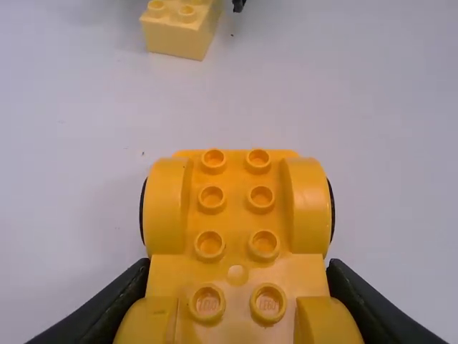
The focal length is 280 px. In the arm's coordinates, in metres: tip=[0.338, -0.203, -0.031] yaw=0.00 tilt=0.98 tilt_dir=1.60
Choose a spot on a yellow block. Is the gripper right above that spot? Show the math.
Yellow block: at (179, 26)
Going straight down, the gripper lands at: (236, 276)
Error right in the picture ≈ -0.027 m
Error up in the picture ≈ 0.118 m
Picture right, in the arm's axes = (cos(yaw), sin(yaw)) = (cos(0.00), sin(0.00)) = (1.000, 0.000)
Picture up, in the arm's axes = (-sin(yaw), cos(yaw)) = (0.000, 1.000)
Move = error right * picture right + error up * picture up = -0.027 * (1.000, 0.000) + 0.118 * (0.000, 1.000) = (-0.027, 0.118) m
Target = tip + move = (0.338, -0.203) + (-0.027, 0.118) = (0.311, -0.085) m
Length of the move = sqrt((-0.027)^2 + 0.118^2) = 0.121 m
Lined up (within 0.02 m)? 0.121 >= 0.02, so no
